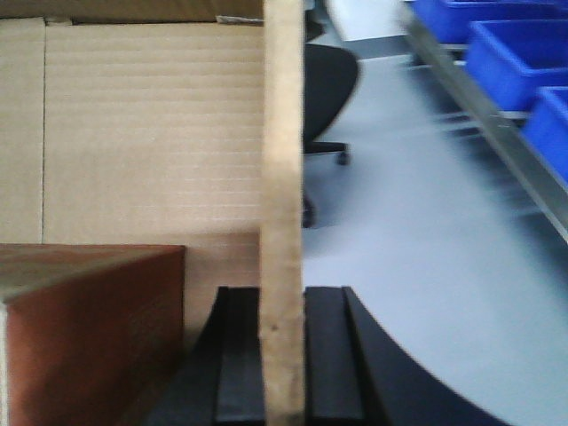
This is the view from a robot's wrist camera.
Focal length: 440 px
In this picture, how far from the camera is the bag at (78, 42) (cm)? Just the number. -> No bag in this image
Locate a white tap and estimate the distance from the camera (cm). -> Not in frame
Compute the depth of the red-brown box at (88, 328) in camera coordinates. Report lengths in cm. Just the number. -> 14.1
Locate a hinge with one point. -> Not visible
